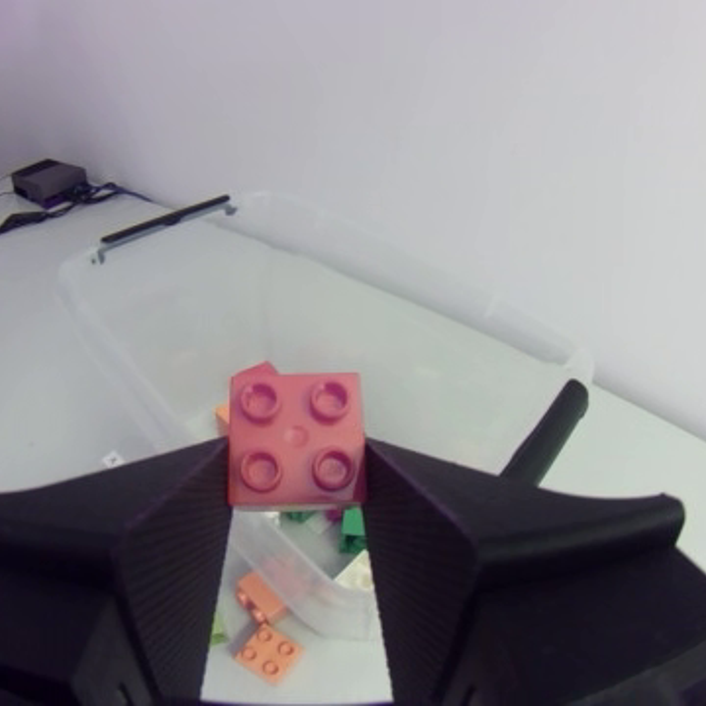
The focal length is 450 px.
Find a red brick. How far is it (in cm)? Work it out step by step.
Pixel: (295, 440)
Edges: (226, 437), (364, 433)
Size in the image = √((364 − 226)² + (437 − 433)²) = 138 px
Real size ≈ 3.0 cm
Distance from the camera = focal length × real size ÷ size in the image = 450 × 3.0 ÷ 138 = 9.8 cm
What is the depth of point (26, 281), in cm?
58.7
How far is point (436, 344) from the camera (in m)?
0.274
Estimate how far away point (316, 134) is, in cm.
52.0
